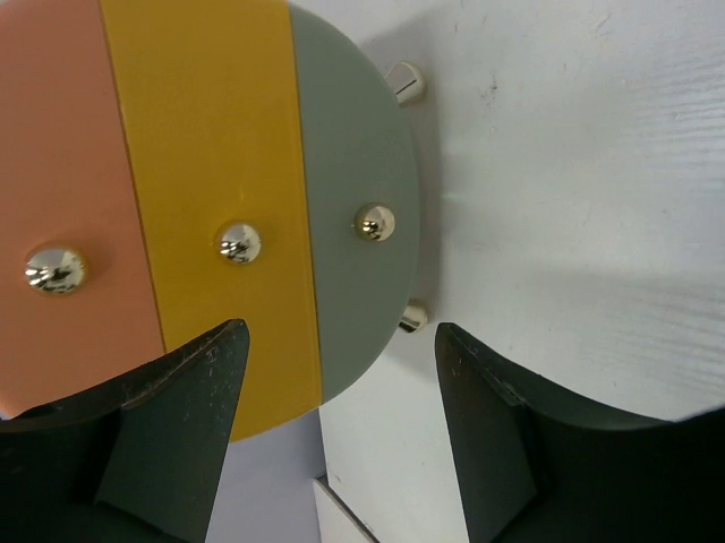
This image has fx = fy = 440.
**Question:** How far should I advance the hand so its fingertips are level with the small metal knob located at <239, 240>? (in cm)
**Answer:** 5.7

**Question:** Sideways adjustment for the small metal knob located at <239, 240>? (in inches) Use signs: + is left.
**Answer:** +1.9

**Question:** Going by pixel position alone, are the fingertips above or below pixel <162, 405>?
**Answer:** above

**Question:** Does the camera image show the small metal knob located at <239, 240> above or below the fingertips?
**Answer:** above

